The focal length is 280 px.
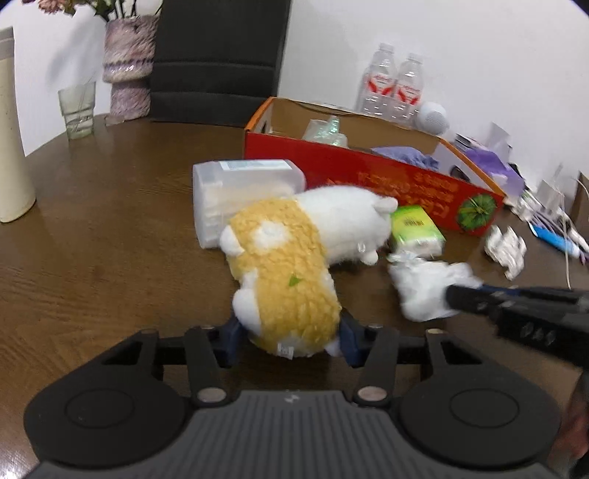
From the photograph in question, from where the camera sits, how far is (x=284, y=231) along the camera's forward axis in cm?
14.6

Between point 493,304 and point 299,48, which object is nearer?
point 493,304

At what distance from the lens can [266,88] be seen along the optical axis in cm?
43.6

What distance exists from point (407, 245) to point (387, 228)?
0.058m

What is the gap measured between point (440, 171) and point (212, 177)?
415mm

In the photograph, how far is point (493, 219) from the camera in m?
0.292

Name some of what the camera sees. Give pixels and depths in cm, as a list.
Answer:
- wooden table (92, 258): 18.5 cm
- plush toy (291, 254): 13.6 cm

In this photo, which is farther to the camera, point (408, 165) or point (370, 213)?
point (408, 165)

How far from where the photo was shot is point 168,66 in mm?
404

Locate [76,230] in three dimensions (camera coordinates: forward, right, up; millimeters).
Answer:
(205, -212, 17)

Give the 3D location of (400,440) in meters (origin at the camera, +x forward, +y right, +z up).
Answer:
(0.042, 0.021, -0.039)

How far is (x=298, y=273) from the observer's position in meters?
0.129

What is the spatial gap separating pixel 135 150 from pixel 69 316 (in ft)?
0.976

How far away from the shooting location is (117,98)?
0.436 metres

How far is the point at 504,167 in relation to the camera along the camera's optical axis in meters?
0.392

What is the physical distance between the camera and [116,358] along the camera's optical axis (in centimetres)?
7.2

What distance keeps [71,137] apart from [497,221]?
32.12 inches

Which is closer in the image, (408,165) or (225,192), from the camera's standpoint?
(225,192)
